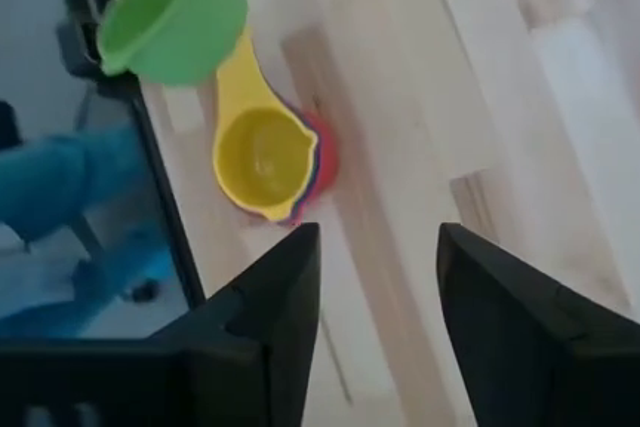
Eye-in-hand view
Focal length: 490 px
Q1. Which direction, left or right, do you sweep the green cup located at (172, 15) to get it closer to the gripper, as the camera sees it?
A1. right

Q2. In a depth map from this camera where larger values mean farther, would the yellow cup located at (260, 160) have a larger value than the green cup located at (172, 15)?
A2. yes

